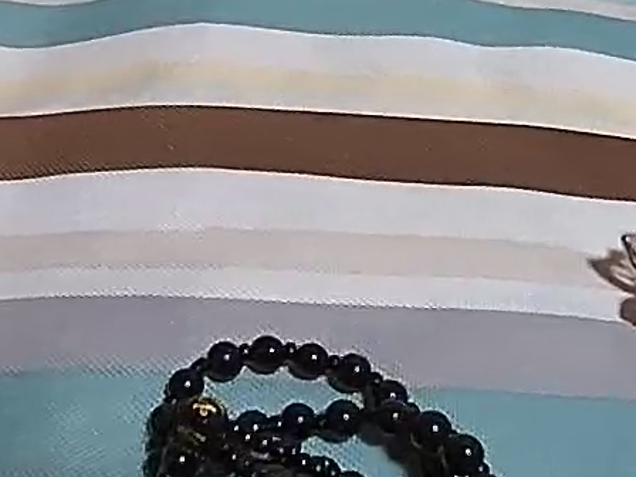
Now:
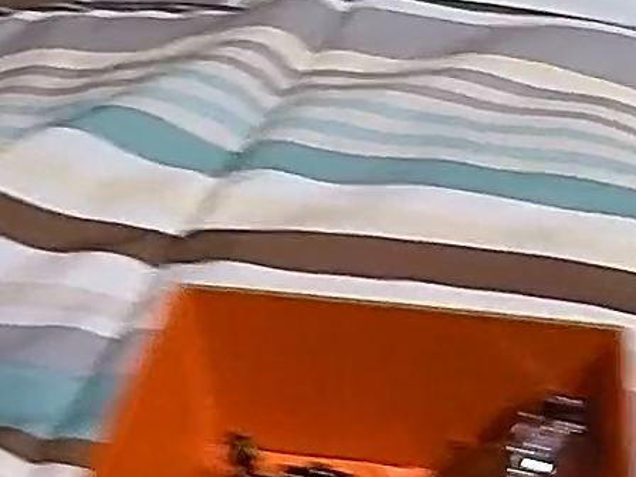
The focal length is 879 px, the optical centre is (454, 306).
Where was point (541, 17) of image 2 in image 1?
out of view
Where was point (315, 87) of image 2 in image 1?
out of view
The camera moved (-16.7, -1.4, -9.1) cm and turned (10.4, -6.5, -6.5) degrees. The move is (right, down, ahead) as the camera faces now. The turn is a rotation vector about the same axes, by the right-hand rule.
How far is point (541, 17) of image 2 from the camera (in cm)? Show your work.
Same point in image 1: out of view, so can't triangulate
Estimated depth ≈ 42.1 cm
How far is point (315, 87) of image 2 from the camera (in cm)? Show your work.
Same point in image 1: out of view, so can't triangulate
Estimated depth ≈ 35.2 cm
